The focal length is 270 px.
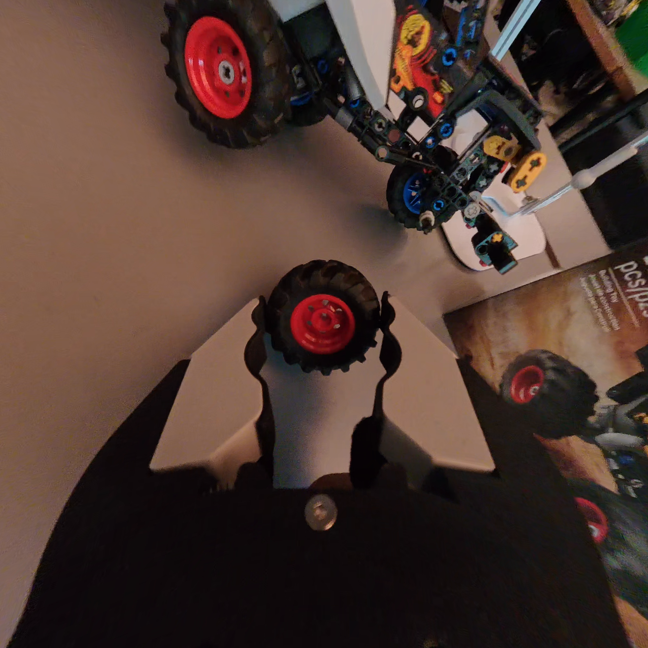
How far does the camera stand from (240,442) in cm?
6.6

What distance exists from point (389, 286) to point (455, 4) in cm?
14.0

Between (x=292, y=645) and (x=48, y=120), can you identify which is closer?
(x=292, y=645)

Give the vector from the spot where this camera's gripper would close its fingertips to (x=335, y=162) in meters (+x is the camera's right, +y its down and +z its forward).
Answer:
(0.009, -0.113, 0.062)

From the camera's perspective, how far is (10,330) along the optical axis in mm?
112

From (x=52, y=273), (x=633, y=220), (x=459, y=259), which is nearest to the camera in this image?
(x=52, y=273)

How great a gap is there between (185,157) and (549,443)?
0.29 metres

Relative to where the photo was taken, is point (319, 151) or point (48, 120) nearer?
point (48, 120)

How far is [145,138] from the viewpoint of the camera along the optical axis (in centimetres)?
15.6

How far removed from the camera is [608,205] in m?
1.00

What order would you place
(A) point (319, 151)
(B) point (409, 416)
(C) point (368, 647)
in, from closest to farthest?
(C) point (368, 647), (B) point (409, 416), (A) point (319, 151)

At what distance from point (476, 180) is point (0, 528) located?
0.25m

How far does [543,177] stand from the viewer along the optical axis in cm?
37.0

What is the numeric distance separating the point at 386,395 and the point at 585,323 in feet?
0.45

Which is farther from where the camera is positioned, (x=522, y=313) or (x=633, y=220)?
(x=633, y=220)

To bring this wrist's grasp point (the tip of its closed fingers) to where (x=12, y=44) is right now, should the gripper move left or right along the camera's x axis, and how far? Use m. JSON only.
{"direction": "left", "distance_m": 0.160}

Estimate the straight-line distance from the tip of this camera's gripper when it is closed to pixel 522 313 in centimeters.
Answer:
12.3

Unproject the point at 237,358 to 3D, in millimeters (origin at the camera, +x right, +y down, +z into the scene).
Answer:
(-29, 12, 90)

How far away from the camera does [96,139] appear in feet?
0.48

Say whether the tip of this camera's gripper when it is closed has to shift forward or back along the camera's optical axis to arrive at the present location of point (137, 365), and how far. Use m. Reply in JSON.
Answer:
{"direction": "back", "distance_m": 0.025}

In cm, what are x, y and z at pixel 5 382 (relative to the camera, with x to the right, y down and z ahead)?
(-12.7, 2.3, 10.8)

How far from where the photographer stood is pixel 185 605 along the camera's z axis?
0.04 m

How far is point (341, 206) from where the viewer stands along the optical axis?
0.21 m

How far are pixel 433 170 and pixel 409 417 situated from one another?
0.13 metres

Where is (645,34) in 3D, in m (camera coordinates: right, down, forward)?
(1.267, -1.142, 1.072)

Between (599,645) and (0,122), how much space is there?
0.840ft

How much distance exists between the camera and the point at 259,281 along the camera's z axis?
0.16 m
